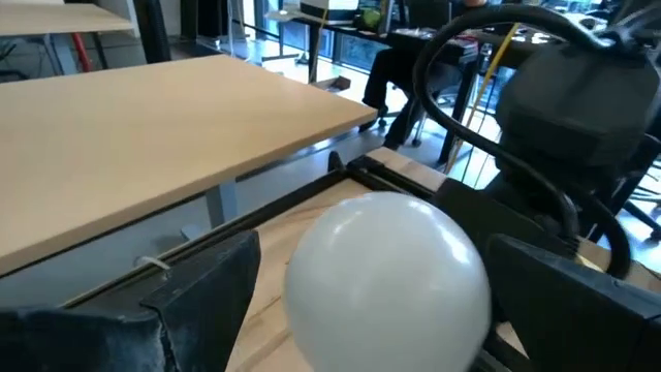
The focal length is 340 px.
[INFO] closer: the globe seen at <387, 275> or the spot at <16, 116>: the globe seen at <387, 275>
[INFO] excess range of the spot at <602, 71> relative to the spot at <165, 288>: 9.7 cm
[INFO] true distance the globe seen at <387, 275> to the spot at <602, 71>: 16.0 cm
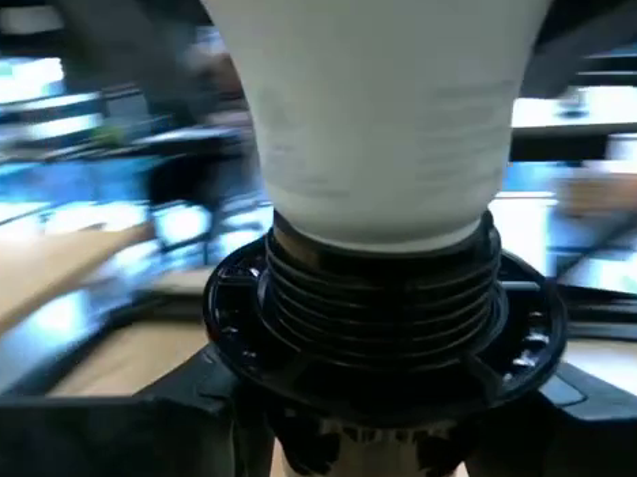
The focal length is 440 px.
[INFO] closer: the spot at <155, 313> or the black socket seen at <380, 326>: the black socket seen at <380, 326>
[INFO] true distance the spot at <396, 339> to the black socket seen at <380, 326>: 0.3 cm
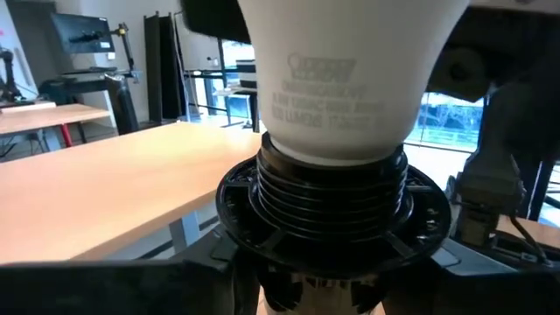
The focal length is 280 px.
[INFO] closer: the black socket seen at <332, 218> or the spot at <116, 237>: the black socket seen at <332, 218>
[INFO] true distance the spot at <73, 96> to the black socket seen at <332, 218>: 312.5 cm
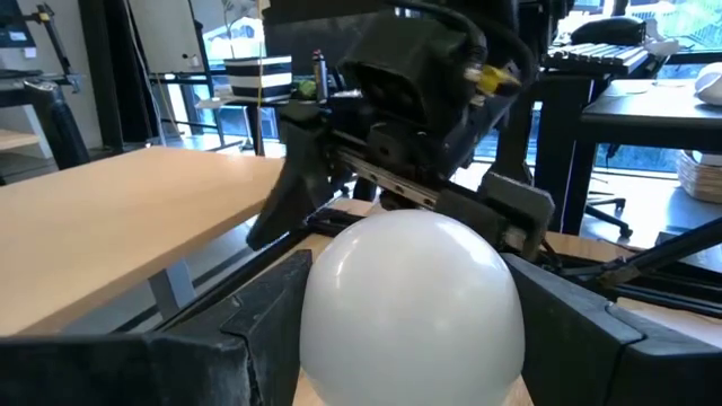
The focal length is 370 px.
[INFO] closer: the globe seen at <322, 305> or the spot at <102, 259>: the globe seen at <322, 305>
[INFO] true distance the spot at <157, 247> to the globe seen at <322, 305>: 53.5 cm
